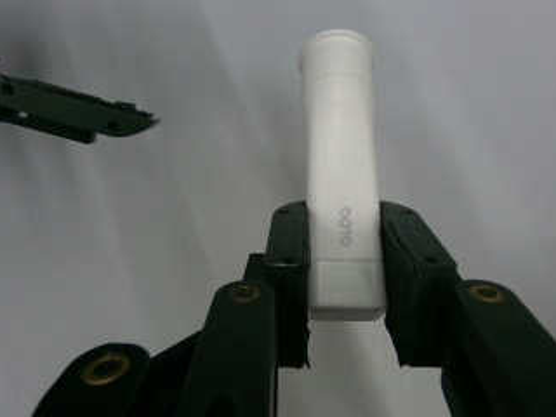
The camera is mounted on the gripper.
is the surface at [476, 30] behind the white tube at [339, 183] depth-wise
yes

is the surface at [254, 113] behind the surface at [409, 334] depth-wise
yes

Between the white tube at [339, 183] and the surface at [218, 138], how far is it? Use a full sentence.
Between the surface at [218, 138] and the white tube at [339, 183], the distance is 12.9 cm.

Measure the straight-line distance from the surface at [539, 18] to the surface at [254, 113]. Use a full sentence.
distance from the surface at [539, 18] to the surface at [254, 113] is roughly 17.1 cm

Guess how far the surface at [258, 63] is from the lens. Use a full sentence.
The distance from the camera to the surface at [258, 63] is 21.0 cm.

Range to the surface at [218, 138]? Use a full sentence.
The distance from the camera to the surface at [218, 138] is 20.1 cm.

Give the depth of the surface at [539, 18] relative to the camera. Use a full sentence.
From where the picture was taken, the surface at [539, 18] is about 20.2 cm away.

